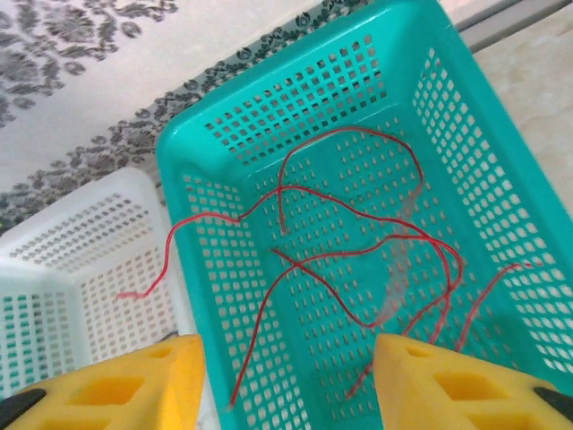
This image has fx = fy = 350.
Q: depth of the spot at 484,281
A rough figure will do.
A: ~12 inches.
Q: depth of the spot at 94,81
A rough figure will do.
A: ~12 inches.
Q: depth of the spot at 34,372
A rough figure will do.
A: ~15 inches.
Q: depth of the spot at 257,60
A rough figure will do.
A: ~13 inches.
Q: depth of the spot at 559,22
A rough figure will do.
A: ~13 inches.
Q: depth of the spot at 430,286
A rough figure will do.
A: ~12 inches.
